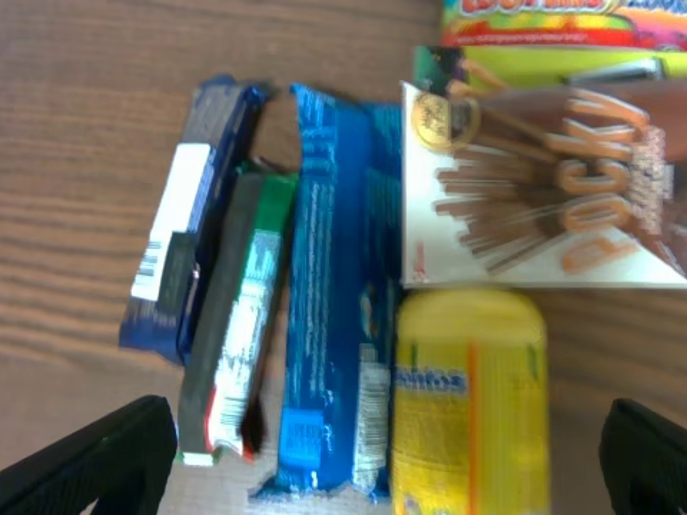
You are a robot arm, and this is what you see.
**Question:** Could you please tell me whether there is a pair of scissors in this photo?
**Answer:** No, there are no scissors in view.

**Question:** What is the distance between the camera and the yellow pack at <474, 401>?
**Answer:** 15.2 centimetres

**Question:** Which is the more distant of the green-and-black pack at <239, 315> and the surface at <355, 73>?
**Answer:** The surface at <355, 73>

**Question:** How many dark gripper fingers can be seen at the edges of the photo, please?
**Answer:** Two dark gripper fingers can be seen.

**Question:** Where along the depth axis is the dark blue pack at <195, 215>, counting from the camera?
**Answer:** 20.9 centimetres

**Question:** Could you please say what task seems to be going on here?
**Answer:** The gripper seems to be about to pick up or arrange packaged items on a wooden surface.

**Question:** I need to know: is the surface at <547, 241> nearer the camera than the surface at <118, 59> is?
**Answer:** Yes

